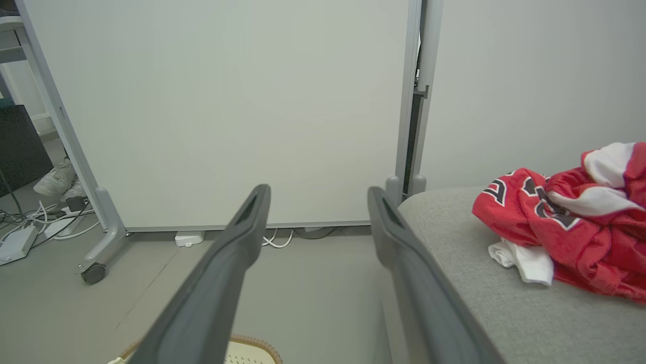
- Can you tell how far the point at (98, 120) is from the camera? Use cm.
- approximately 69.2 cm
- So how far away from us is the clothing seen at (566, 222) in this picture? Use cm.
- approximately 23.5 cm
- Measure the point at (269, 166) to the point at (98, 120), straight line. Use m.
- approximately 0.507 m
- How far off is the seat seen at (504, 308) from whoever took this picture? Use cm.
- approximately 23.6 cm
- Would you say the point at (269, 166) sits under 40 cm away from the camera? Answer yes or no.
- no
